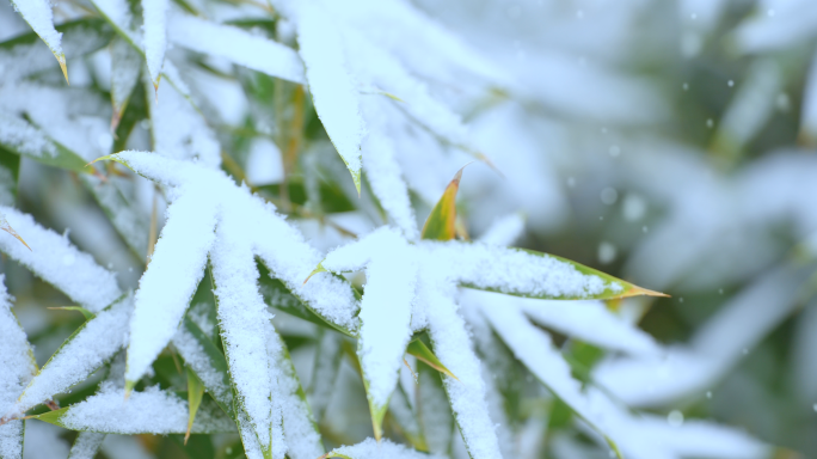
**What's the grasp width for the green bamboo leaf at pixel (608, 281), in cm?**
1.6 cm

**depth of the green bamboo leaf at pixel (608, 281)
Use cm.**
28.3 cm

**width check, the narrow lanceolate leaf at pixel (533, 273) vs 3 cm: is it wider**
no

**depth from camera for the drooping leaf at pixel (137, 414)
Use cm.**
29.4 cm

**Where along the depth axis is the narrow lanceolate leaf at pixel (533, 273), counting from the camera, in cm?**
29.5 cm

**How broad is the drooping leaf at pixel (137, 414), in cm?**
1.7 cm

